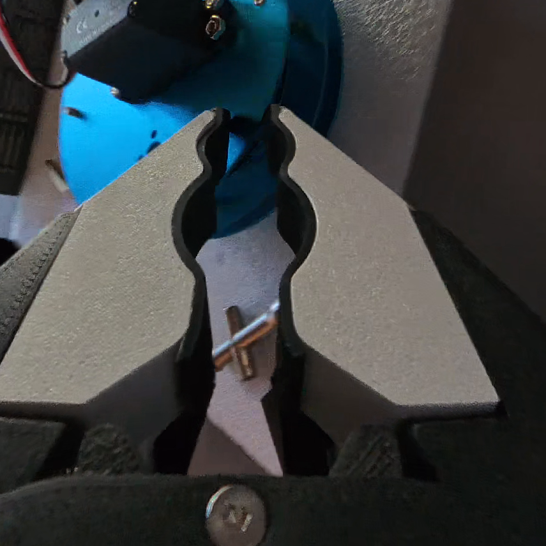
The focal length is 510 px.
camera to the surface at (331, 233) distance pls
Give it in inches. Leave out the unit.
3.6
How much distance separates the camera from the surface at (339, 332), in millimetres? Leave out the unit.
77
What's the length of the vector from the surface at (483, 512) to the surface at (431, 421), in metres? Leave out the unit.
0.013
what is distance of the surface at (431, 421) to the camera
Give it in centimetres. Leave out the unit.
6.9
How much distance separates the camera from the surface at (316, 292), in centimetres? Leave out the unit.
8.2
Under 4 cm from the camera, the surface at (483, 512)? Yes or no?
No
